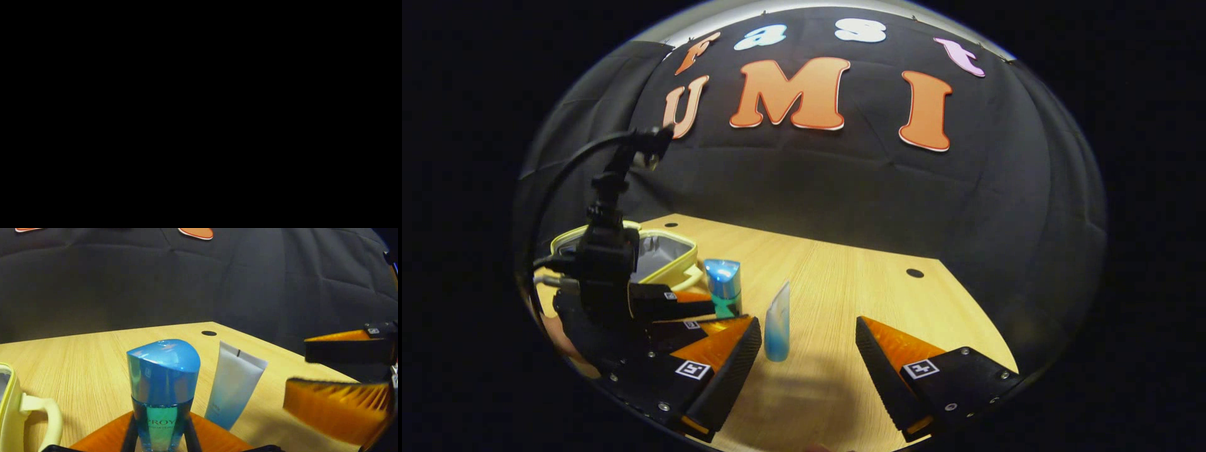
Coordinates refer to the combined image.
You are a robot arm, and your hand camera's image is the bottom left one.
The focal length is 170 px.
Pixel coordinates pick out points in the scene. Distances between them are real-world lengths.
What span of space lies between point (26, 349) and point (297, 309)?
1169mm

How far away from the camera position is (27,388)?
17.1 centimetres

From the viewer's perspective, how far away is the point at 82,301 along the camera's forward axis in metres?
0.41

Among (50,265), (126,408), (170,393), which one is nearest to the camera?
(170,393)

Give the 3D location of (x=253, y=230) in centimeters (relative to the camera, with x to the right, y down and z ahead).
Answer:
(32.3, -61.8, 66.1)

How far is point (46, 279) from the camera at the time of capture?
0.30 m

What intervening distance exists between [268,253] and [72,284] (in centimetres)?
88.7

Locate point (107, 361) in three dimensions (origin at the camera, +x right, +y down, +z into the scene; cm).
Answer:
(-19.4, 5.5, 31.8)

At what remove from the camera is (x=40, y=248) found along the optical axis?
0.24 metres

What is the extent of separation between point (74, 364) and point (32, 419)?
0.606 feet

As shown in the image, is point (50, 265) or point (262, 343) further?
point (262, 343)

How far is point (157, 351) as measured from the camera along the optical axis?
91mm

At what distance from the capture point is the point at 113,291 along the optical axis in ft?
1.49

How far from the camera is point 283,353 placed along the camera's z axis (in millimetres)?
481

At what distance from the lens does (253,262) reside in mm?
737

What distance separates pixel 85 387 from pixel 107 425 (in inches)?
6.84

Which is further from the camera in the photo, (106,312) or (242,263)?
(242,263)

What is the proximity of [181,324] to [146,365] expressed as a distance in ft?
1.95

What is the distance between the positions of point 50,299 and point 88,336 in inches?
7.37

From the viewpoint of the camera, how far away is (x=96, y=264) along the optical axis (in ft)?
1.25

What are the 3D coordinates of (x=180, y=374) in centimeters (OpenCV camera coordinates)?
(-1.0, 2.2, 9.1)

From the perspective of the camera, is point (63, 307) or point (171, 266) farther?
point (171, 266)

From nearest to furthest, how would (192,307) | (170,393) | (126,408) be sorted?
(170,393), (126,408), (192,307)
